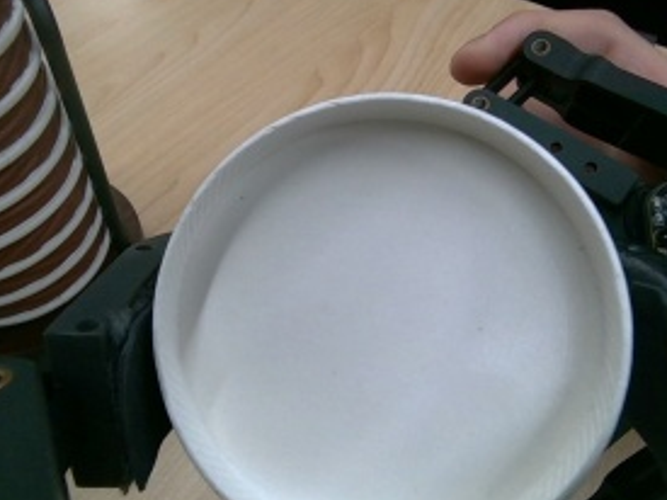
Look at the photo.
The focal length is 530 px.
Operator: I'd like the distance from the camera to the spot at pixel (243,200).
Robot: Estimated at 8.1 cm.
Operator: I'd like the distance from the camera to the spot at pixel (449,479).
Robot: Estimated at 7.4 cm.
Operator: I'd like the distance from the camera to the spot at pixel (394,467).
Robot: Estimated at 7.6 cm.
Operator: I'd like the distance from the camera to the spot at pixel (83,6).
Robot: Estimated at 39.8 cm.
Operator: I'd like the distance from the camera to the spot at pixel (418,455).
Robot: Estimated at 7.6 cm.
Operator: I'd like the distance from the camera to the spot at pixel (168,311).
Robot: Estimated at 7.8 cm.
